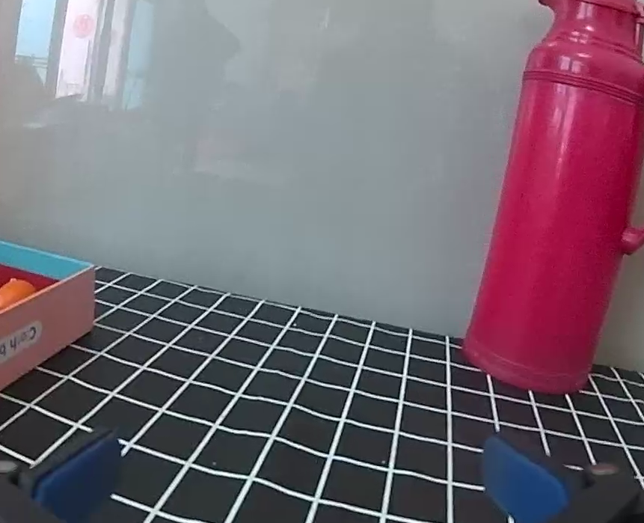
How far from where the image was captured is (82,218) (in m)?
0.659

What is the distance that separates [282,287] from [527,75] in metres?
0.350

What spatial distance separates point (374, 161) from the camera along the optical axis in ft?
1.931

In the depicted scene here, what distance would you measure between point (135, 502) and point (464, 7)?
543mm

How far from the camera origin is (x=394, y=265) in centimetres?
60.7

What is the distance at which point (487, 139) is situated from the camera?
563 millimetres

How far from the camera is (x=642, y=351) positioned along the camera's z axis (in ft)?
1.892

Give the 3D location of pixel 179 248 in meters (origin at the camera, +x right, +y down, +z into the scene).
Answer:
(-0.168, -0.017, 0.645)

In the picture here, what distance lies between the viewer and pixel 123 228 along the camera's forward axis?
65.3 centimetres

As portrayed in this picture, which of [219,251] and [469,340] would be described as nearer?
[469,340]

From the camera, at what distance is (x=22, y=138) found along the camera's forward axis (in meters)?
0.653

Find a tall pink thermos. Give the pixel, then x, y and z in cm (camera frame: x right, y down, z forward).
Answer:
[572, 185], at (21.9, -6.9, 45.2)

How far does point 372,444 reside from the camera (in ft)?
1.207

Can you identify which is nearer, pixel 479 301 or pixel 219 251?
pixel 479 301

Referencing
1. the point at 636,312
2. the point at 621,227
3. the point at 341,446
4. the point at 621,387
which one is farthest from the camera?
the point at 636,312

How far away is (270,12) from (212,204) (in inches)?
8.99

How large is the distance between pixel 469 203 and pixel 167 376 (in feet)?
1.169

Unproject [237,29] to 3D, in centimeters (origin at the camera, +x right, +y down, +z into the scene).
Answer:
(-9.2, -26.0, 58.0)
